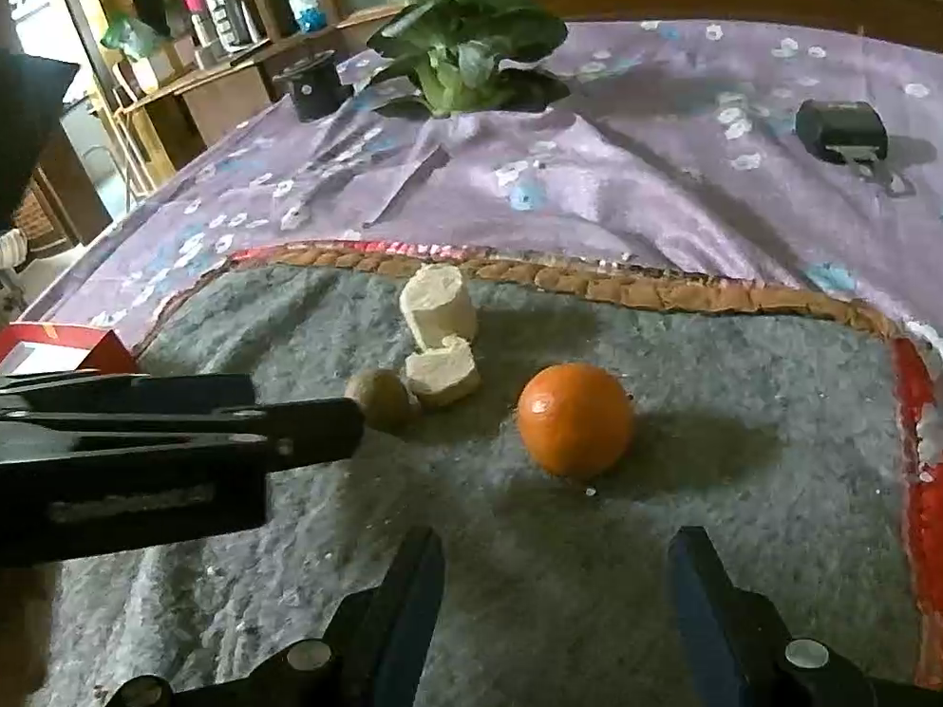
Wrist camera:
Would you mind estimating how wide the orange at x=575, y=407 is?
A grasp on the orange at x=575, y=407 requires a jaw opening of about 0.034 metres.

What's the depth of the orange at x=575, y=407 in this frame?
The camera sees the orange at x=575, y=407 at a depth of 0.163 metres.

